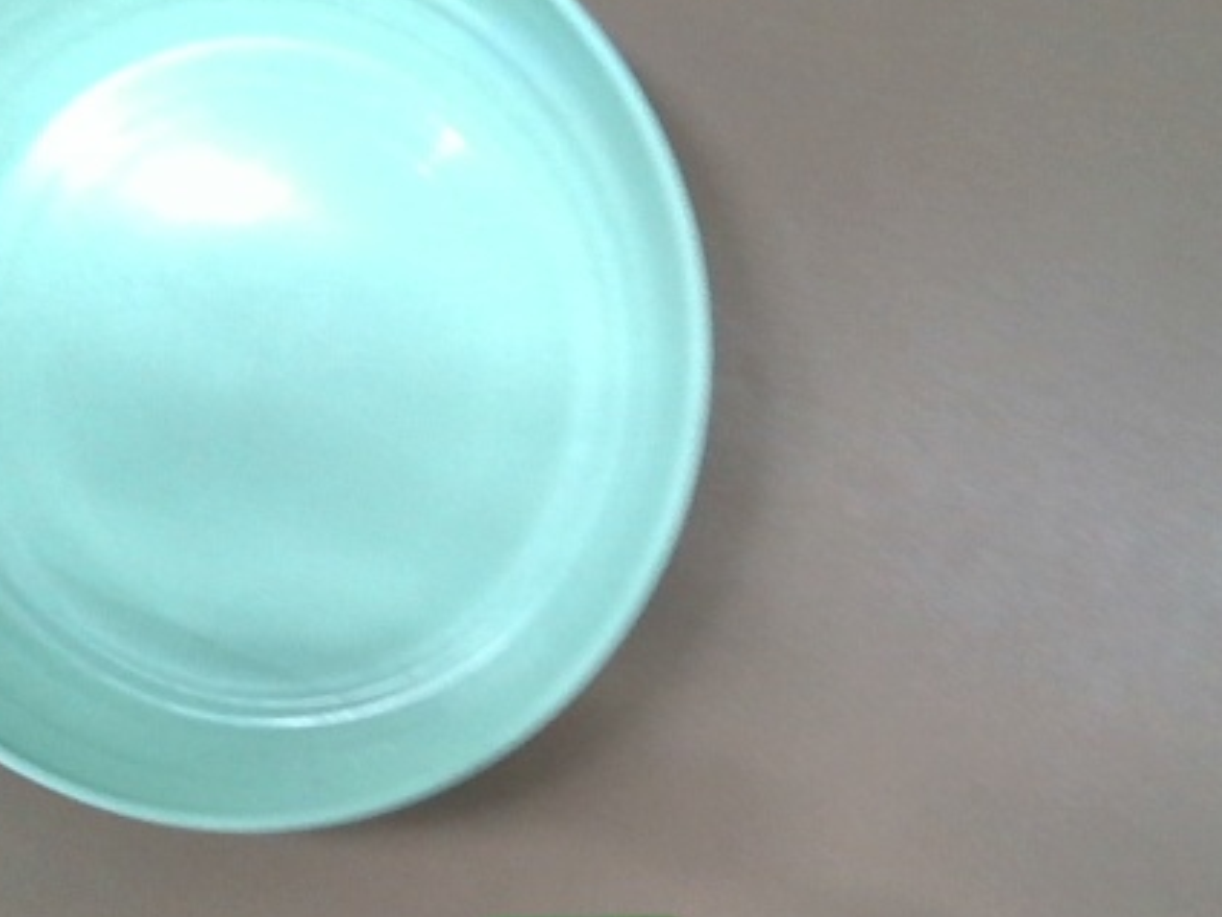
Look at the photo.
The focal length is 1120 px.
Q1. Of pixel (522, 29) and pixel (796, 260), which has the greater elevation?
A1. pixel (522, 29)

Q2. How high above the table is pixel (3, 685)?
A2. approximately 20 millimetres

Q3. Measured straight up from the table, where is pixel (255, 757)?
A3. approximately 20 millimetres

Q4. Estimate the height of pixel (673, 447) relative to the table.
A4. approximately 26 millimetres

